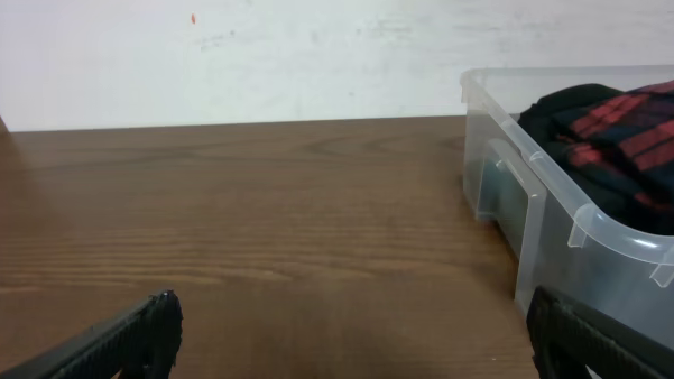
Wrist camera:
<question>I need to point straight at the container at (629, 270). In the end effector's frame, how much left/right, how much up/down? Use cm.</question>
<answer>right: 14.4, down: 5.0</answer>
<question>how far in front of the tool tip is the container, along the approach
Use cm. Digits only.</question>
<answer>7.3</answer>
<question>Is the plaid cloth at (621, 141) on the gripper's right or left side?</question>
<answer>right</answer>
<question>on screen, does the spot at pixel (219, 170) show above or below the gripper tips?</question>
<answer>above</answer>
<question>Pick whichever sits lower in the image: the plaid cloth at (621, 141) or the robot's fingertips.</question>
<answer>the robot's fingertips</answer>
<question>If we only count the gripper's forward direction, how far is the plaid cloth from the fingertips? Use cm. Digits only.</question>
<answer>18.0</answer>
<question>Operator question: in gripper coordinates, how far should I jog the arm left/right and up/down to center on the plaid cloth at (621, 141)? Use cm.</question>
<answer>right: 20.3, down: 2.1</answer>
